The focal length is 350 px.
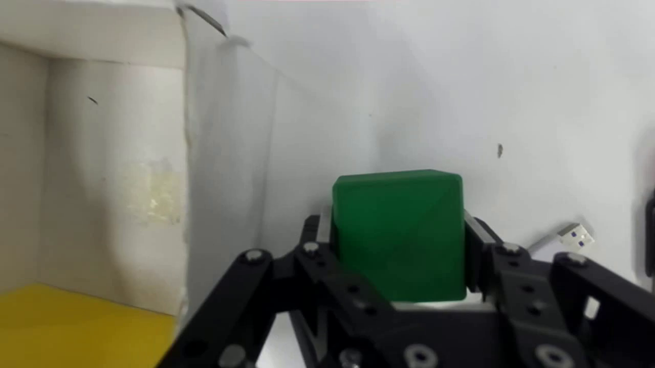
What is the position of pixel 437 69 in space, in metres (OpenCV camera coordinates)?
(0.067, -0.066, 0.203)

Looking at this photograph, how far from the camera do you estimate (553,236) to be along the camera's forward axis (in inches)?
7.66

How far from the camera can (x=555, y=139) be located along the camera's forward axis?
0.631ft

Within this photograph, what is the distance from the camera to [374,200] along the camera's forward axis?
14.6 centimetres

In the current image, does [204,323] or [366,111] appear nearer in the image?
[204,323]

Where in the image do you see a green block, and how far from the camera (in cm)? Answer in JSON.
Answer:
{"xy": [399, 255], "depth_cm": 14.5}

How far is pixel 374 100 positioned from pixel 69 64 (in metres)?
0.217

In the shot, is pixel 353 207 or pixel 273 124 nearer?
pixel 353 207

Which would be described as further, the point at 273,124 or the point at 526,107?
the point at 273,124

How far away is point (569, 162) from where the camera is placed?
191mm

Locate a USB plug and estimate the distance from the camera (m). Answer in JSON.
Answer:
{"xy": [575, 236], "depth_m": 0.192}

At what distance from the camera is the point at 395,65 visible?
0.208 metres

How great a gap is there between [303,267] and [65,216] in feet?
0.763

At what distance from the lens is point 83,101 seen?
0.250m

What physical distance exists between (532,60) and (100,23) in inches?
9.08

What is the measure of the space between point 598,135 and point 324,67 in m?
0.156

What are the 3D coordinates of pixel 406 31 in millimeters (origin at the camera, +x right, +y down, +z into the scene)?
(49, -89, 205)

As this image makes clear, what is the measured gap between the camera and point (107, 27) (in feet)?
0.599

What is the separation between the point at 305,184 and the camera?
0.223 meters
